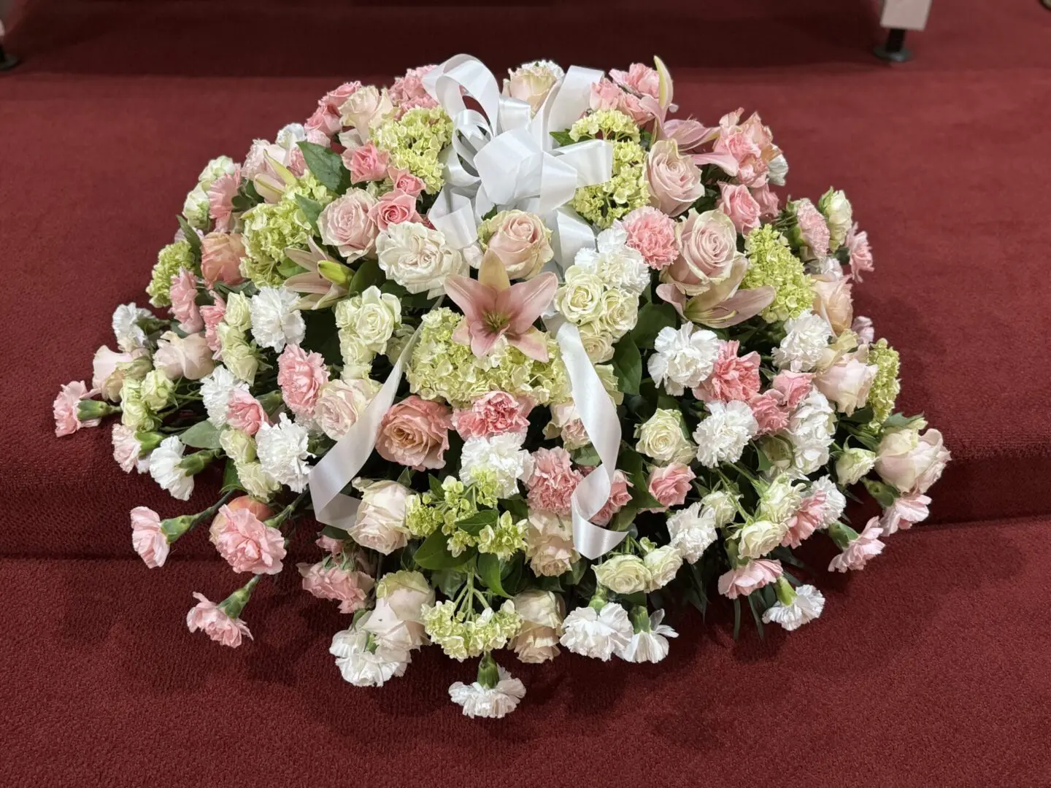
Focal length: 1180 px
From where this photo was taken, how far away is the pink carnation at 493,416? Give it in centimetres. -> 98.0 centimetres
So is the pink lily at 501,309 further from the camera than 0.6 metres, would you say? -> yes
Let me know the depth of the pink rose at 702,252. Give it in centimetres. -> 102.2 centimetres
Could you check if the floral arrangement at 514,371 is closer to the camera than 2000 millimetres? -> yes
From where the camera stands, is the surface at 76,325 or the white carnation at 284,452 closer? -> the white carnation at 284,452
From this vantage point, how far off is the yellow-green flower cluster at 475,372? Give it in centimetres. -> 98.6 centimetres
